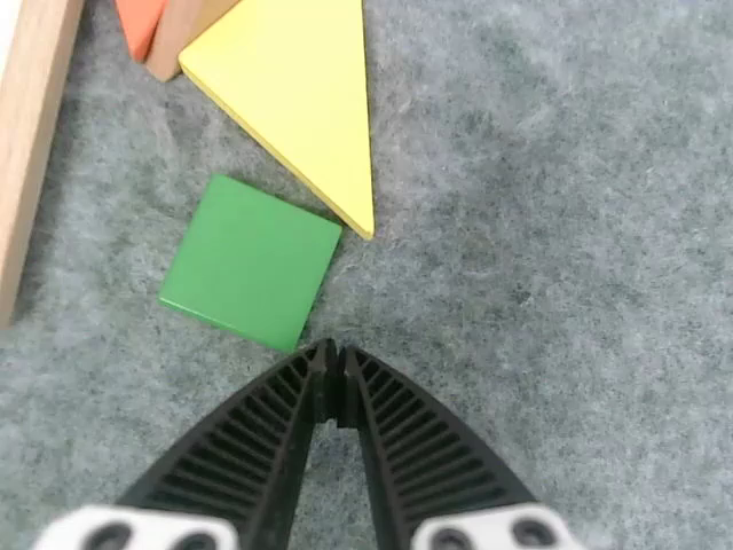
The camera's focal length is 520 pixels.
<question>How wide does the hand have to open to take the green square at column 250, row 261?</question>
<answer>Around 34 mm across.</answer>
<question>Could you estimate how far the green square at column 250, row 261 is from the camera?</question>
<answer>Roughly 127 mm.</answer>
